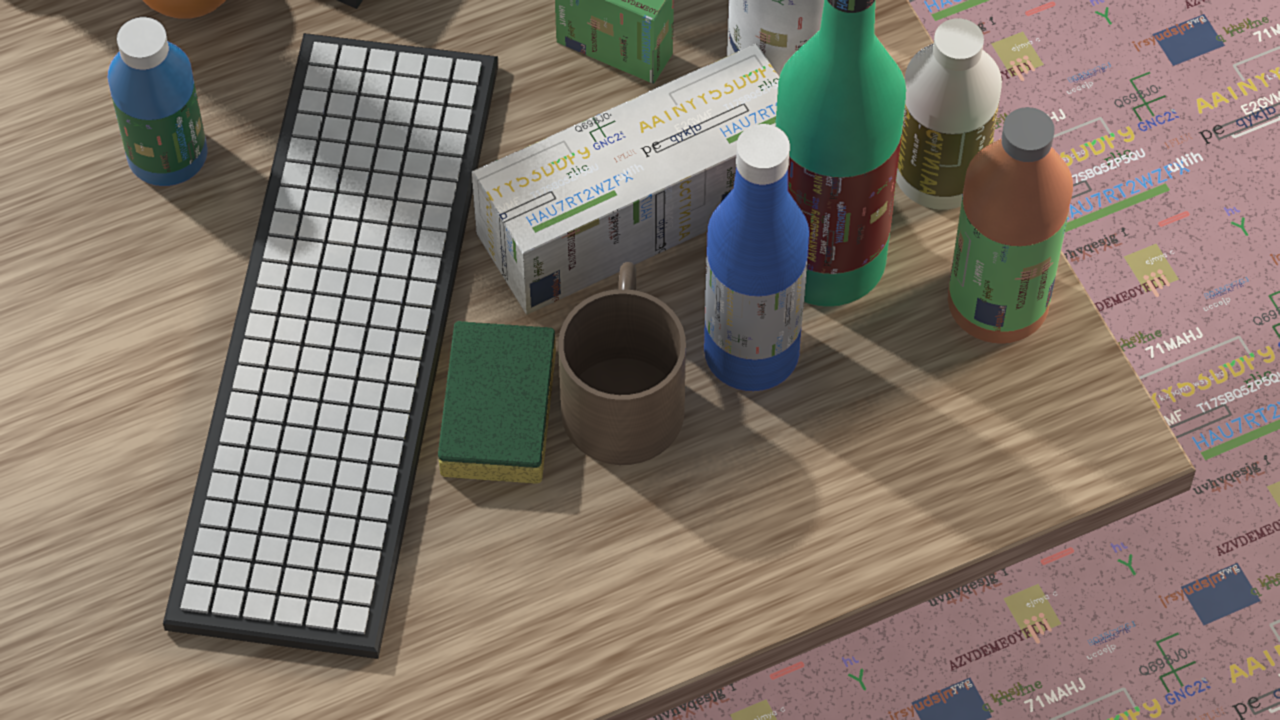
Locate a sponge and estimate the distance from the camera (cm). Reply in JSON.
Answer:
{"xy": [497, 402], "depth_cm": 206.5}

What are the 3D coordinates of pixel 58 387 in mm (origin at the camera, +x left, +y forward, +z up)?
(363, 2102, -17)

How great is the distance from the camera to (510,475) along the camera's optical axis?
206.0cm

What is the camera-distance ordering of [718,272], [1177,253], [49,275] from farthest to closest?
[1177,253] → [49,275] → [718,272]

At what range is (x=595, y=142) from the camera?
2.104 metres

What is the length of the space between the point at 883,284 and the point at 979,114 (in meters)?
0.131

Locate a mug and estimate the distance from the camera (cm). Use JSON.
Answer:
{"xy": [622, 374], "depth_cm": 210.2}

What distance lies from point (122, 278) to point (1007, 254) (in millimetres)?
562

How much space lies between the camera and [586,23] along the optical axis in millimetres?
2195

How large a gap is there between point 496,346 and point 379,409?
0.082m

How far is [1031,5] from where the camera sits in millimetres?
3201

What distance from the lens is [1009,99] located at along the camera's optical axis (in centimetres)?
314.8

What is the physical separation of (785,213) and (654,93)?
0.197 meters

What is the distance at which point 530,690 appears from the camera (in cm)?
199.9

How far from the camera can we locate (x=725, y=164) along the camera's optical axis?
2.101 metres

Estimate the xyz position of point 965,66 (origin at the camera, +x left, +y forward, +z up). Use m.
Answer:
(-0.198, 2.055, 0.179)

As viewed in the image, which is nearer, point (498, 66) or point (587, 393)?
point (587, 393)

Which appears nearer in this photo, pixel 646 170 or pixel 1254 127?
pixel 646 170

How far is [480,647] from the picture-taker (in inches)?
79.26
